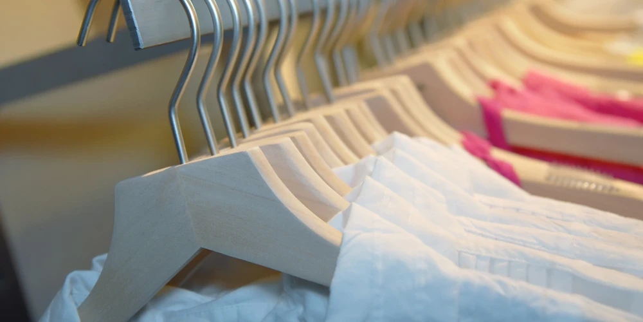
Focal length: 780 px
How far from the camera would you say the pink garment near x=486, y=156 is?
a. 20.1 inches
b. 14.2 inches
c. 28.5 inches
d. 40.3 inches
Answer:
a. 20.1 inches
